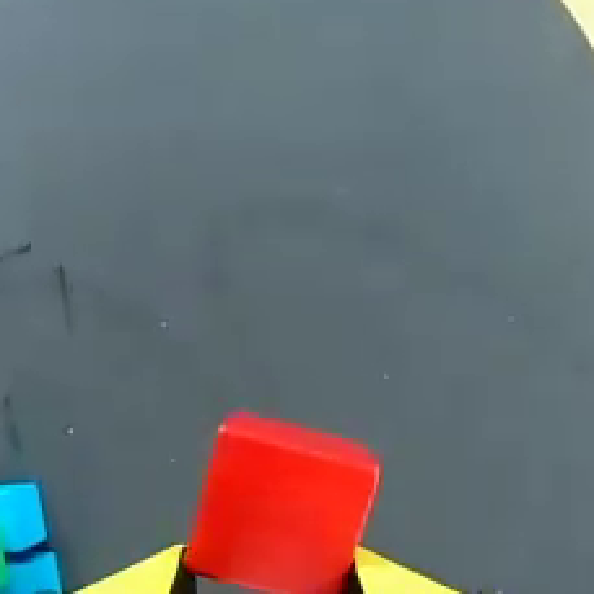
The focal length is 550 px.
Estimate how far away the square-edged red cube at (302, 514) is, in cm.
10.1
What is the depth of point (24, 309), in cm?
27.0
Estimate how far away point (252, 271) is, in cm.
26.4
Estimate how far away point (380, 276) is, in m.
0.260
